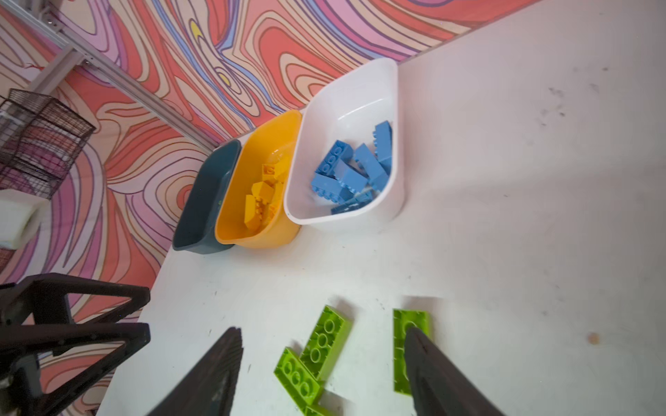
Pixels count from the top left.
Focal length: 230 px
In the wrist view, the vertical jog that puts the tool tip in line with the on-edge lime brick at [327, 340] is 15 centimeters down.
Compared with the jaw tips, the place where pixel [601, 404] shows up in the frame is lower.
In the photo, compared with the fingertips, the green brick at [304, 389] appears lower.
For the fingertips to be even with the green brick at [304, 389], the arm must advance 8 centimeters.
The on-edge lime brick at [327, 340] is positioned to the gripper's right.
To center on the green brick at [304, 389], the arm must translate left.
